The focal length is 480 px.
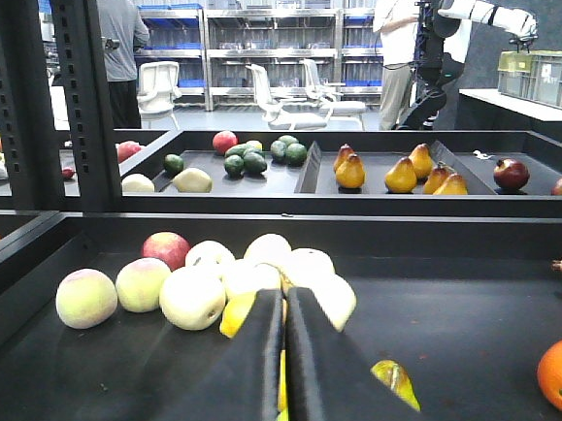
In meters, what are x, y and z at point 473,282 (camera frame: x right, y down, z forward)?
(0.303, 0.115, 0.765)

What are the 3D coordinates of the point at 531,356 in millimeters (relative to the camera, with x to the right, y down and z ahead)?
(302, 177, 587)

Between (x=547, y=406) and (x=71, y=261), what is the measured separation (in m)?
0.719

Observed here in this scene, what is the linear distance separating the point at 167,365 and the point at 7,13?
65.1 cm

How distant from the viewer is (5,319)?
0.641 metres

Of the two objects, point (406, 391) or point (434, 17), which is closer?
point (406, 391)

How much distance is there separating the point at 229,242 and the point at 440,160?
85.6 cm

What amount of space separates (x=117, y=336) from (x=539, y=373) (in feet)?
1.644

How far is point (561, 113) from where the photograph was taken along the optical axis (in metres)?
2.038

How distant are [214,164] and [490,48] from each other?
209.0 cm

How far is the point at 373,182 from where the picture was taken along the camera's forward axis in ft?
4.212

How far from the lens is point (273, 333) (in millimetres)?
93

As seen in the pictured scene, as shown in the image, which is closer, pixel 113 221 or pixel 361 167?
pixel 113 221

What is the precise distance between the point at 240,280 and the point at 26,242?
36.4cm

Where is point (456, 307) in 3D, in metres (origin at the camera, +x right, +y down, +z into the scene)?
(0.251, 0.140, 0.694)

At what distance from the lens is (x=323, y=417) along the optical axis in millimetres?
66

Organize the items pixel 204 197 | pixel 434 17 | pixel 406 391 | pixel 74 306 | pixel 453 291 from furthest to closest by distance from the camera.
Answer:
pixel 434 17
pixel 204 197
pixel 453 291
pixel 74 306
pixel 406 391

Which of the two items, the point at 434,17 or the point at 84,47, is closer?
the point at 84,47

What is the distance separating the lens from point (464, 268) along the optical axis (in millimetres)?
812

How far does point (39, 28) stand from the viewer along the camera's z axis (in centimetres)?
84.8

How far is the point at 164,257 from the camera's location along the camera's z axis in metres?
0.745

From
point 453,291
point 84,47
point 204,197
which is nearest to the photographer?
point 453,291

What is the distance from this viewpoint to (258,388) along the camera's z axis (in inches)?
2.91
